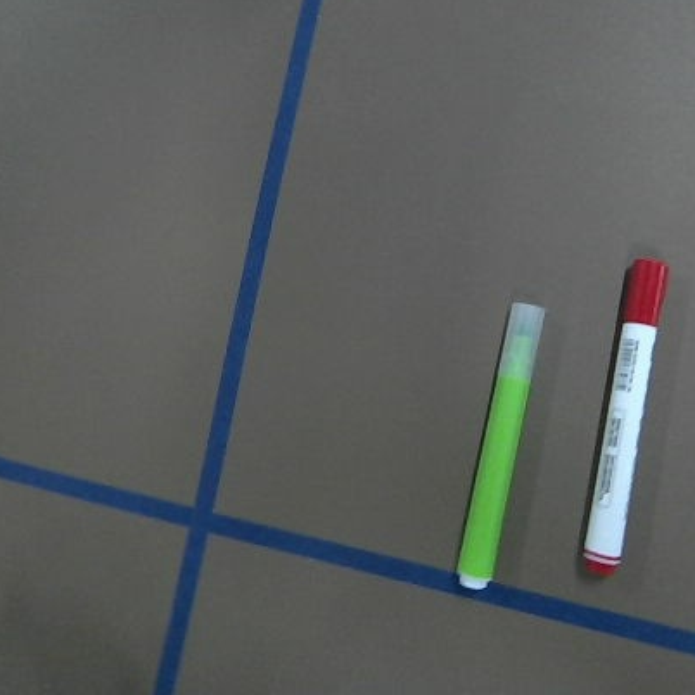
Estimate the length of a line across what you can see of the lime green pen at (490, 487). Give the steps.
Actual size ≈ 13.2 cm
Endpoints: (471, 589), (527, 304)
Apparent size = √((527 − 471)² + (589 − 304)²) = 290 px
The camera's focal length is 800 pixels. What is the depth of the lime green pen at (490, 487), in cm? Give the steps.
Depth = focal length × actual size ÷ apparent size = 800 × 13.2 ÷ 290 = 36.4 cm
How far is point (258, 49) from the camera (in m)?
0.420
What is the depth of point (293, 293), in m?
0.401
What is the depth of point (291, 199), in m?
0.407
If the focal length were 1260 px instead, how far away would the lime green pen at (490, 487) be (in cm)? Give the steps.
Depth = focal length × actual size ÷ apparent size = 1260 × 13.2 ÷ 290 = 57.4 cm
